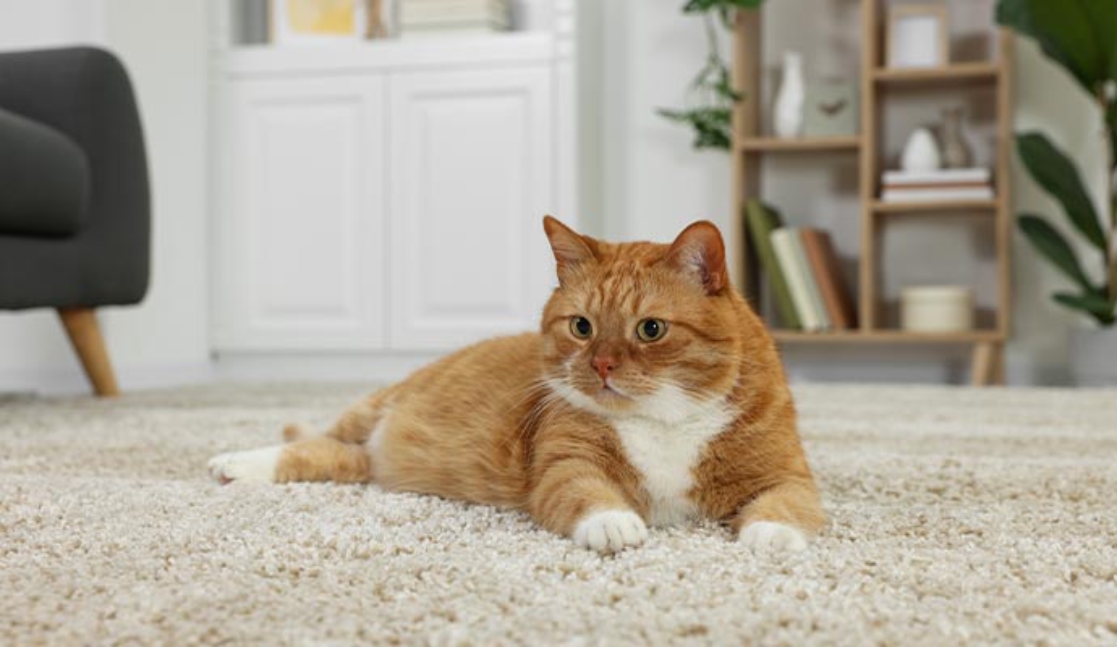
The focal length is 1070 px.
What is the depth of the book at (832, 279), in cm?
304.6
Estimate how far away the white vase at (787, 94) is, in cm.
316.0
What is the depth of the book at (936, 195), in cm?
295.3
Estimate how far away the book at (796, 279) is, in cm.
303.5
